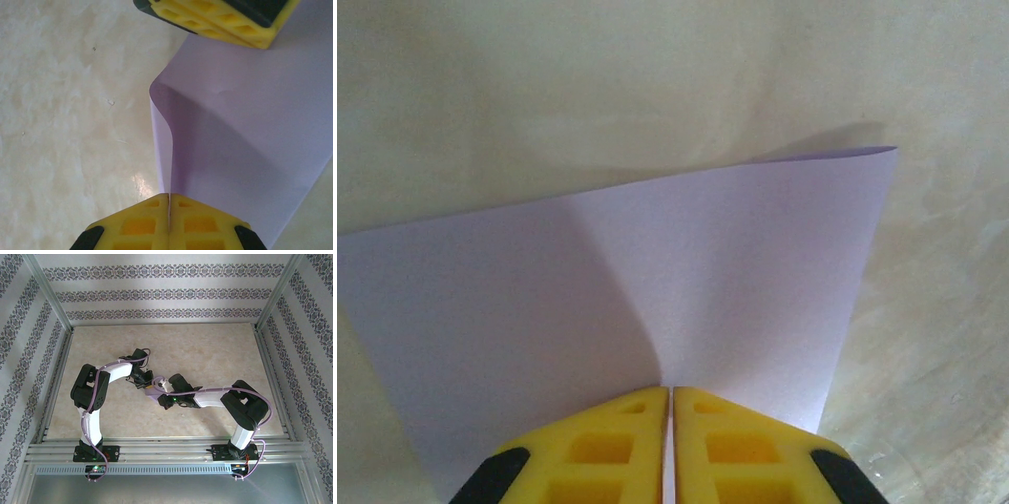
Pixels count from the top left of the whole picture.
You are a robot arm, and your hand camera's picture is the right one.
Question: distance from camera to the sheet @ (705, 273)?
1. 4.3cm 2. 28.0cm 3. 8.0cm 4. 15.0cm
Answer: 3

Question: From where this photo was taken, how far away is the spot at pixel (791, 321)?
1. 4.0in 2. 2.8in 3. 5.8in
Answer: 1

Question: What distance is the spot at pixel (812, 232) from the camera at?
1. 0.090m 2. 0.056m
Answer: 1

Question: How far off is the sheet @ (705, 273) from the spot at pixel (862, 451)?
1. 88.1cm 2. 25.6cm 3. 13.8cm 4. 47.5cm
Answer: 3

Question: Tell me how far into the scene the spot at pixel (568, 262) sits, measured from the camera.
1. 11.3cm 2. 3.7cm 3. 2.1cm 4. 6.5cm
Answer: 4

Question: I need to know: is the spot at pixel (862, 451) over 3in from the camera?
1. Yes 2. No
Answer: 1

